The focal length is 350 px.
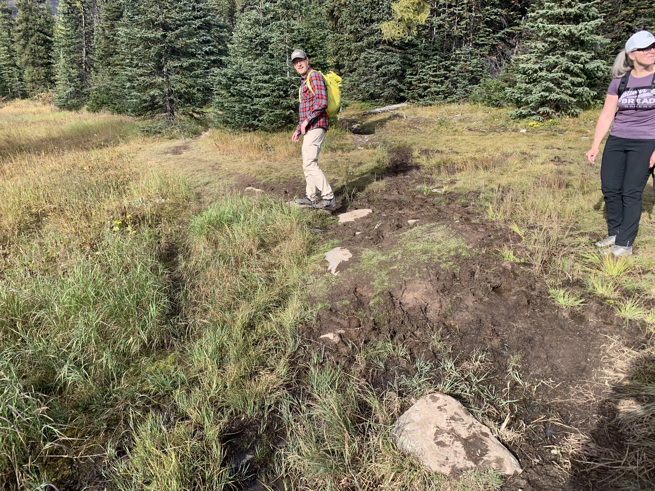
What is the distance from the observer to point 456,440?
7.13 ft

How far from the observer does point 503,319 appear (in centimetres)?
315

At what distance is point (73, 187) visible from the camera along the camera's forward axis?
6.16 meters

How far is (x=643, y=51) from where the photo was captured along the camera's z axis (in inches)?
118

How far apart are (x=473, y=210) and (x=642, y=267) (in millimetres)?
2148

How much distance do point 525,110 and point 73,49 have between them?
32479 millimetres

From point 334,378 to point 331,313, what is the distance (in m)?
0.82

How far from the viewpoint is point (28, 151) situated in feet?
33.5

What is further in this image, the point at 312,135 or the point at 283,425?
the point at 312,135

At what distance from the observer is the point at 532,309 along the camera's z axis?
3.20 m

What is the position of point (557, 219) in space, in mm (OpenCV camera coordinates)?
(2877, -329, 4398)

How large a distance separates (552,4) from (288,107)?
8582 mm

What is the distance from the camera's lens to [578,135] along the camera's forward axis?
914cm

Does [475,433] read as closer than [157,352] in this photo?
Yes

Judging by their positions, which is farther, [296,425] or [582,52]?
[582,52]

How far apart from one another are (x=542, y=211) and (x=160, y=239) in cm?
521

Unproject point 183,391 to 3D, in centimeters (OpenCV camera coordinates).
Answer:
(-109, 111, 267)

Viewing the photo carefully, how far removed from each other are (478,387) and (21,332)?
376 centimetres

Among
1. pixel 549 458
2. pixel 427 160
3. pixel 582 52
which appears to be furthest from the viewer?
pixel 582 52

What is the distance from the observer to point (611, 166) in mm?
3574

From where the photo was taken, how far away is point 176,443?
229 cm

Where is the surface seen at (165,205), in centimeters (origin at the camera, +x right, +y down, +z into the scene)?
(-273, -67, 592)

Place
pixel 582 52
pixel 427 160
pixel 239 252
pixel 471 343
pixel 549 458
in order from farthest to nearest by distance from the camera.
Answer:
pixel 582 52 > pixel 427 160 > pixel 239 252 > pixel 471 343 > pixel 549 458
